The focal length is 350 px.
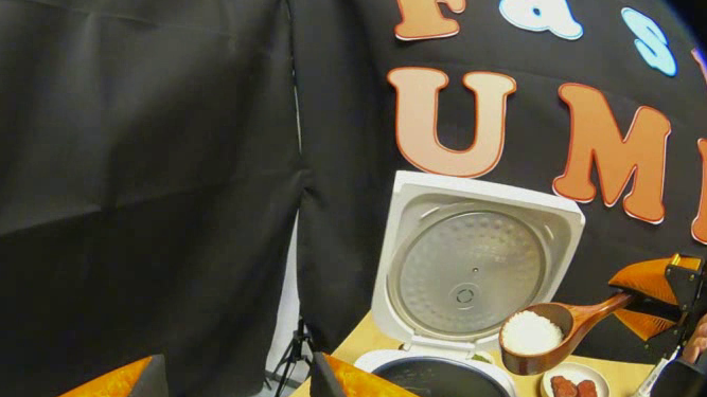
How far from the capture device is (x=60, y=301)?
13.99 inches

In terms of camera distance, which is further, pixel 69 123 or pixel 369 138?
pixel 369 138

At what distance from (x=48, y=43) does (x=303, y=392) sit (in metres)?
0.727

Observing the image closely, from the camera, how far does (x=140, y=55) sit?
1.490ft

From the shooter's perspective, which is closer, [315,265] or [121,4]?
[121,4]

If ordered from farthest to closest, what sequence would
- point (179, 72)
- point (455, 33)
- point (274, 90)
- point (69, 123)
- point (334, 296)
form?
point (334, 296) → point (274, 90) → point (455, 33) → point (179, 72) → point (69, 123)

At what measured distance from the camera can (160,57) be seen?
19.66 inches

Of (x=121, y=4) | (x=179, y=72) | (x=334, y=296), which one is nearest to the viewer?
(x=121, y=4)

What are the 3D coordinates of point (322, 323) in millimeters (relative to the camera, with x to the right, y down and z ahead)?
(-89, 508, 1148)

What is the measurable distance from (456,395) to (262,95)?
0.882 metres

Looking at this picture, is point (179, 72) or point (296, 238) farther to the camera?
point (296, 238)

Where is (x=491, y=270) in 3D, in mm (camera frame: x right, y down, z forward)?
(173, 90, 381)

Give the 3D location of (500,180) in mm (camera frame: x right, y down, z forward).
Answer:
(375, -56, 793)

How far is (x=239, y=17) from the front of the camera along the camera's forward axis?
74.8 cm

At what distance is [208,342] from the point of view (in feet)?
2.613

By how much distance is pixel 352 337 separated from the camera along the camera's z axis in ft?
2.424

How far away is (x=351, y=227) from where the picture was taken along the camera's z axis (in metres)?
1.069

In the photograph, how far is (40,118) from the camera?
0.971ft

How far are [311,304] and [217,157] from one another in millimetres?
713

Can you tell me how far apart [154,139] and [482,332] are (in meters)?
0.629

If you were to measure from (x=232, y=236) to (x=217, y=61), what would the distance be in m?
0.494

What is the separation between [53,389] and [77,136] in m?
0.530

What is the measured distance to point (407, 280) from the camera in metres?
0.410
